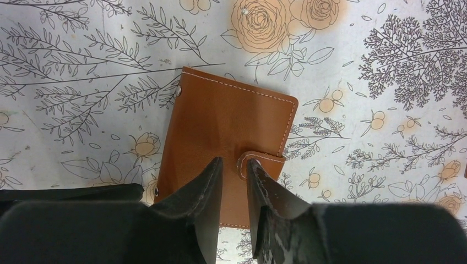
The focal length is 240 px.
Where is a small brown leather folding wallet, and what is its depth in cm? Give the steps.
Pixel: (232, 117)
Edge pixels: (167, 136), (281, 168)
Apparent size = sqrt((281 - 167)**2 + (168 - 136)**2) = 118 px
Physical size ~ 8.5 cm
Distance from the camera = focal length * physical size / apparent size = 240 * 8.5 / 118 = 17.3 cm
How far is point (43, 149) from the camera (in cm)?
16.1
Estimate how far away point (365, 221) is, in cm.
3.2
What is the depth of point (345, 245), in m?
0.030
